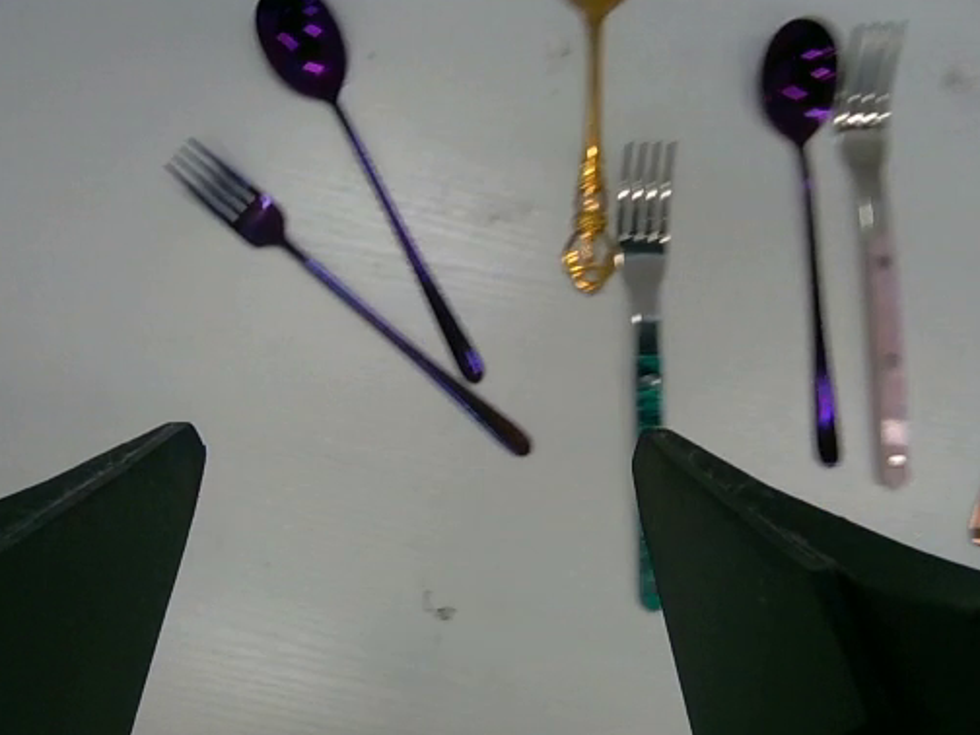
Trimming the image from the top edge downward, which of the gold spoon seen at (594, 53) or the pink-handled fork seen at (879, 249) stays visible longer?
Answer: the pink-handled fork
Which side of the pink-handled fork seen at (879, 249) would I tap, right or left as seen in the image, to move it farther from the gold spoon seen at (594, 53)?
Answer: left
Measuring the gap starting at the gripper and ending at the pink-handled fork seen at (879, 249), which direction would the ruler point, from the camera's view, left or right?
Answer: right
Would packing the teal-handled fork seen at (646, 325) away shrink the tally of items left of the gripper in the camera's view?
Answer: no
Which half of the photo could you skip when looking for the dark purple spoon seen at (807, 209), right or left?
Answer: left
To push the dark purple spoon seen at (807, 209) toward the gold spoon seen at (594, 53), which side of the dark purple spoon seen at (807, 209) does my hand go on, right or left, from the camera's view?
Answer: right
